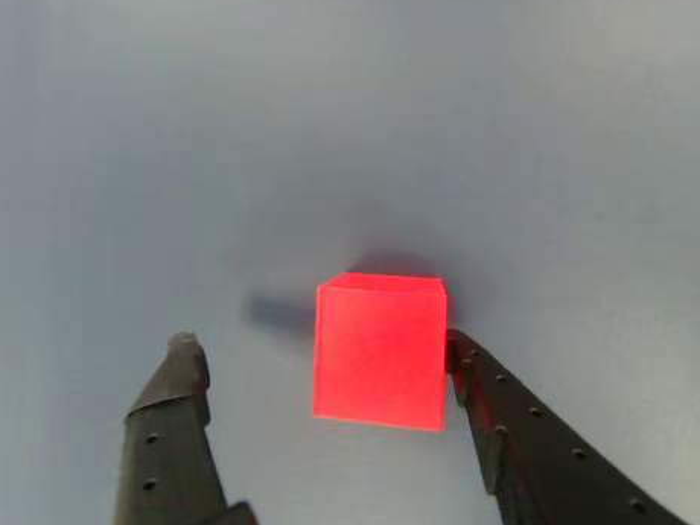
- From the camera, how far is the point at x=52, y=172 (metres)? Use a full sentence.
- The point at x=52, y=172 sits 0.153 m from the camera.
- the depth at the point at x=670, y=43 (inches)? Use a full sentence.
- The distance from the camera to the point at x=670, y=43 is 4.8 in.
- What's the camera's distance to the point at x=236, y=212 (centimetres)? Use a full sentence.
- Looking through the camera, the point at x=236, y=212 is about 14.9 cm away.
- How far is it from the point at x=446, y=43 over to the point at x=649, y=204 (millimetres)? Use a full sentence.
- The straight-line distance between the point at x=446, y=43 and the point at x=649, y=204 is 98 mm.
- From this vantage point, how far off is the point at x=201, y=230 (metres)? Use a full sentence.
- The distance from the camera to the point at x=201, y=230 is 0.151 m.
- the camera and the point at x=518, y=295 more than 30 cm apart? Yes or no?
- no
